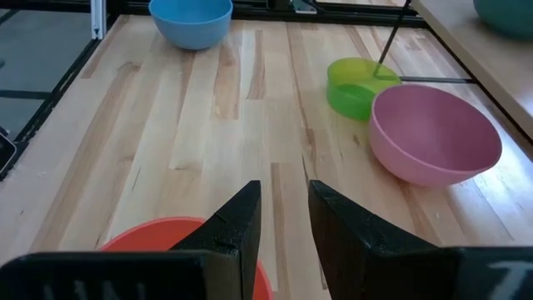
Going 64 centimeters along the direction the fingers point: short of the blue bowl at pixel [201, 24] still? Return a boolean.
Answer:
false
How far does the orange bowl at pixel [158, 233] sit from the gripper fingertips?
Answer:
Looks like 15.8 centimeters.
Robot, how far are your fingertips from the pink bowl at pixel [435, 142]?
Answer:
Close to 35.5 centimeters.
to point at the blue bowl at pixel [201, 24] how must the gripper move in left right and up down
Answer:
Roughly 11.5 centimeters left and 9.4 centimeters up.
